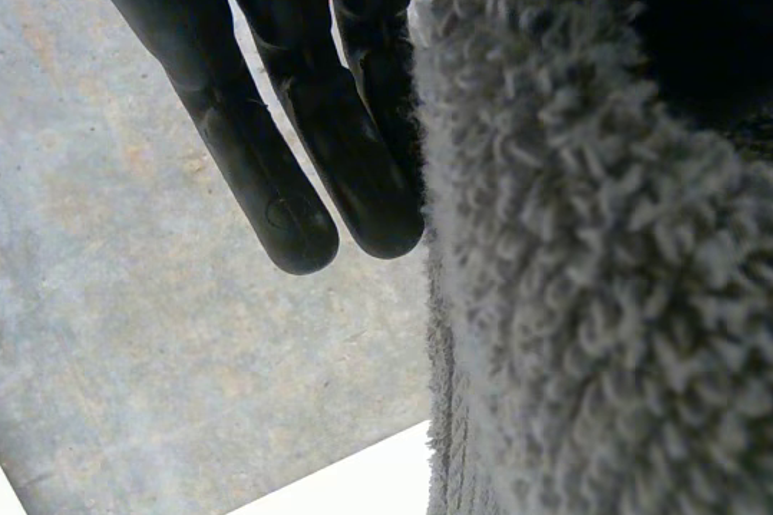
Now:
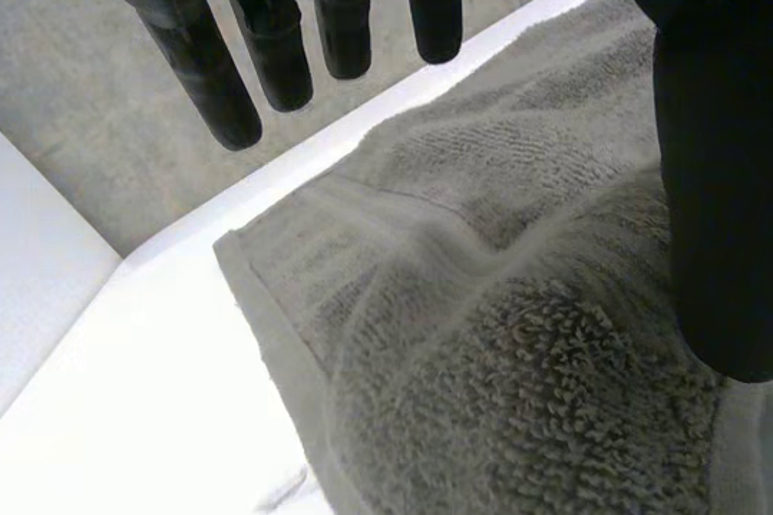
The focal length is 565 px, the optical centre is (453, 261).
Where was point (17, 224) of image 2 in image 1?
out of view
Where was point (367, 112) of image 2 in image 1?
[351, 474]
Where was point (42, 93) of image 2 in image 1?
[52, 427]
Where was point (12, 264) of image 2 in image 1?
out of view
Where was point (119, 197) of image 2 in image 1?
out of view
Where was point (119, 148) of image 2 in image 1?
[107, 480]
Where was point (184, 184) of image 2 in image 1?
out of view
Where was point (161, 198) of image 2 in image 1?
out of view
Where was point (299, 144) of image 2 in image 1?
[280, 488]
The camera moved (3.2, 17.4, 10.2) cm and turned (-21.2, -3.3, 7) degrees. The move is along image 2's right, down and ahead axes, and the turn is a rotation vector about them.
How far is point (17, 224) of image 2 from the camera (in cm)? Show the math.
In image 1: out of view, so can't triangulate
Depth ≈ 54.7 cm
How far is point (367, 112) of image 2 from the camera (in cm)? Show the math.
In image 1: (351, 474)
Lens distortion: small
Without the rotation = (351, 474) rotated by (21.2, 3.3, -7) degrees = (403, 263)
Parallax in y = 263 − 112 = 151 px
Pixels from centre = 263 − 261 = 2 px
Depth = (focal length × move down − pixels from centre × move ahead) ÷ parallax = (565 × 17.4 − 2 × 10.2) ÷ 151 = (9831 − 20.4) ÷ 151 = 9810.6 ÷ 151 = 65.0 cm
